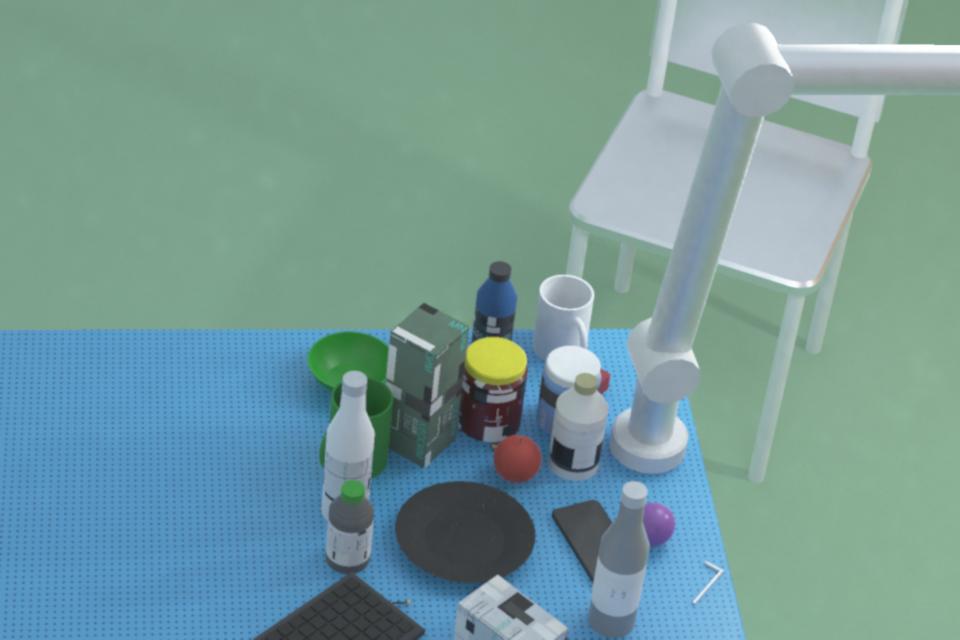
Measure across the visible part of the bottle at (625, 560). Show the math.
Real span: about 6.0 cm
Endpoints: (598, 555), (646, 564)
Span in the image = sqrt((646 - 598)^2 + (564 - 555)^2) = 49 px
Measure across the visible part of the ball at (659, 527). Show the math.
Real span: about 5.4 cm
Endpoints: (659, 503), (659, 545)
Span in the image = 545 - 503 = 42 px
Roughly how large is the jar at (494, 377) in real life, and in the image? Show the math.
Real span: about 14.0 cm
Endpoints: (487, 441), (499, 338)
Span in the image = sqrt((499 - 487)^2 + (441 - 338)^2) = 104 px
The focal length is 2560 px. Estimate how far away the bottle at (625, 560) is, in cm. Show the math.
Depth = focal length * real span / span in the image = 2560 * 6.0 / 49 = 313.5 cm
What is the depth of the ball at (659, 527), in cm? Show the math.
Depth = focal length * real span / span in the image = 2560 * 5.4 / 42 = 329.1 cm
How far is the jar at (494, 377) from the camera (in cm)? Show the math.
Depth = focal length * real span / span in the image = 2560 * 14.0 / 104 = 344.6 cm
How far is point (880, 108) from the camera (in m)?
4.40
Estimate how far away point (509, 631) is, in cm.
309.0
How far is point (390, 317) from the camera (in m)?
4.73
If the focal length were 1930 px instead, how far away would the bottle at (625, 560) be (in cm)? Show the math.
Depth = focal length * real span / span in the image = 1930 * 6.0 / 49 = 236.3 cm
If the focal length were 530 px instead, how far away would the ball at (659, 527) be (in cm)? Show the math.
Depth = focal length * real span / span in the image = 530 * 5.4 / 42 = 68.1 cm
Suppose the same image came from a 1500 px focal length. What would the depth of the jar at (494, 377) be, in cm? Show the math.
Depth = focal length * real span / span in the image = 1500 * 14.0 / 104 = 201.9 cm
